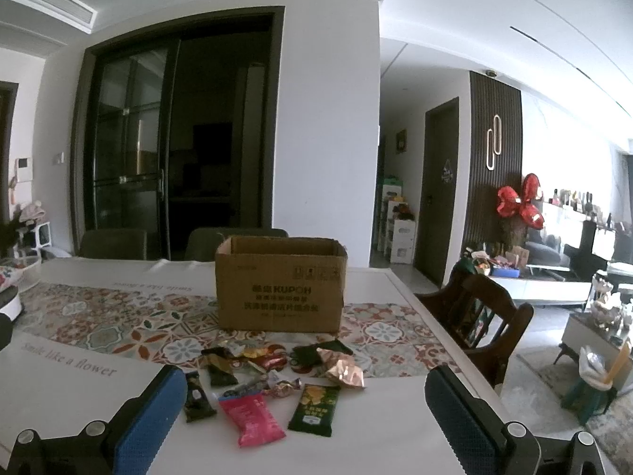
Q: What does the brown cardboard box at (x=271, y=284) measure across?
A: 8.9 inches
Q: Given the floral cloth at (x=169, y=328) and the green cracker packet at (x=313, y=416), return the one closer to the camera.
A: the green cracker packet
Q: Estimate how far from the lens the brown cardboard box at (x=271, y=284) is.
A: 19.6 inches
